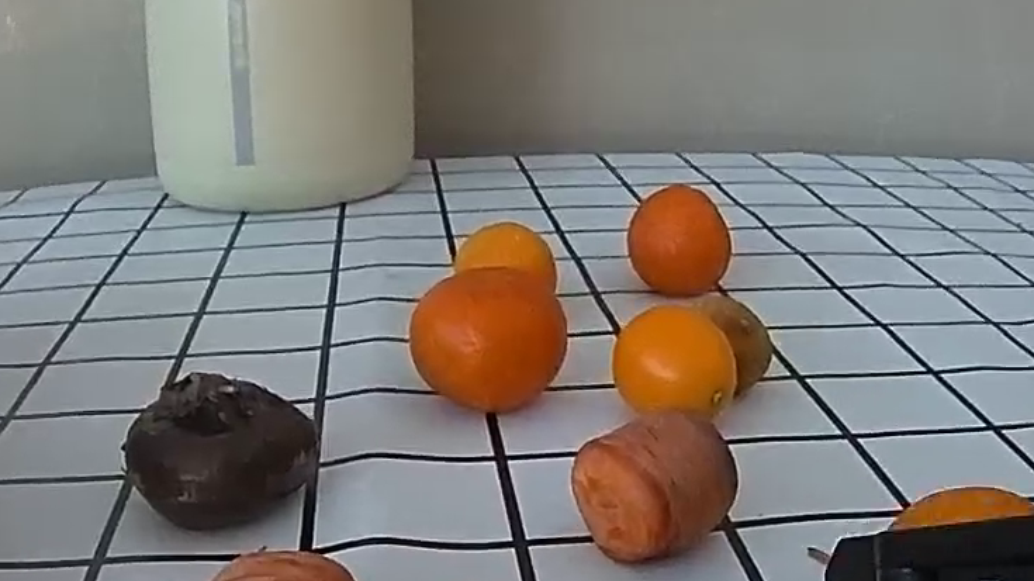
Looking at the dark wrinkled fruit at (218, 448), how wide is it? 3.7 centimeters.
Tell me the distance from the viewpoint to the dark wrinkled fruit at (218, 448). 22.2 centimeters.
